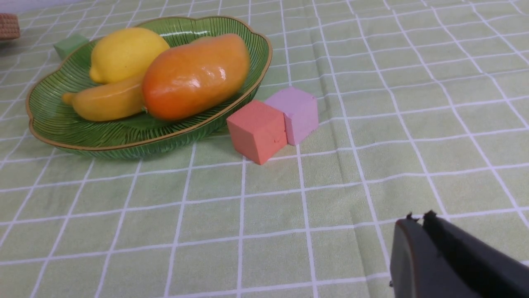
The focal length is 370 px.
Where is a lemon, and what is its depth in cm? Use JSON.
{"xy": [125, 51], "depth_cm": 37.1}
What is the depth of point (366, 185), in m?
0.289
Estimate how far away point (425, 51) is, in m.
0.421
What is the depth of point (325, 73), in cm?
41.5
